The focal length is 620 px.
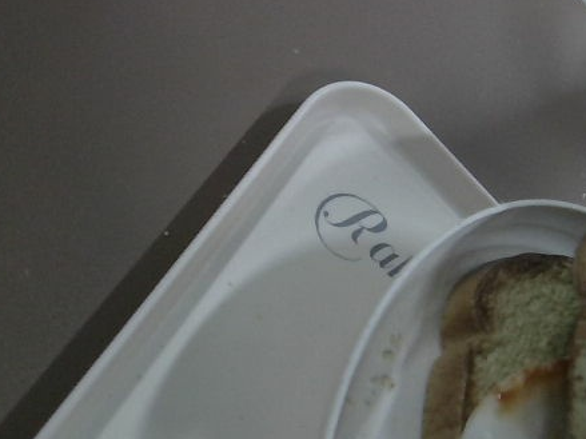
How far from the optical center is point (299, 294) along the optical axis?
0.206m

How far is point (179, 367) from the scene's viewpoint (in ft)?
0.589

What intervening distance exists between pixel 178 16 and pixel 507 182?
15.9cm

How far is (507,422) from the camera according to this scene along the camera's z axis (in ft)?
0.542

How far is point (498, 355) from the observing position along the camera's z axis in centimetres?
17.6

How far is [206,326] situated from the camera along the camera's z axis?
18.7 cm

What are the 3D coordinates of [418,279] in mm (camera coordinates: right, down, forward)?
(40, 19, 201)

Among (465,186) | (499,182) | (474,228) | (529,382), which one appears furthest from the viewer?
(499,182)

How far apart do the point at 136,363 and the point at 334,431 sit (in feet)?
0.204

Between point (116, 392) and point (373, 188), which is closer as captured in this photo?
point (116, 392)

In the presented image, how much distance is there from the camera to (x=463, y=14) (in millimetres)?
290

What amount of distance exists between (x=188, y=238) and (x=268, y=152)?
0.037 metres

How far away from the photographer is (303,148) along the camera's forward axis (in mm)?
218

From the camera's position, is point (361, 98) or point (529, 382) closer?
point (529, 382)

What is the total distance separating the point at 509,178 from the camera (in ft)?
0.915

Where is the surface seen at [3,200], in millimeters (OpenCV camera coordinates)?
(-79, -5, 166)

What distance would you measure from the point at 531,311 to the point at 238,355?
85 mm

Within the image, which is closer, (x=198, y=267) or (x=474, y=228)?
(x=198, y=267)

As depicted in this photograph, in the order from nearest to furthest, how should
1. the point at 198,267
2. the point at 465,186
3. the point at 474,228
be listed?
1. the point at 198,267
2. the point at 474,228
3. the point at 465,186

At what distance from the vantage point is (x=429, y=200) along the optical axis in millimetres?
246

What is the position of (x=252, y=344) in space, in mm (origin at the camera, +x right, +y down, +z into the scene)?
(-13, 39, 194)

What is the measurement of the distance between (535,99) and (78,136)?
21.9 cm
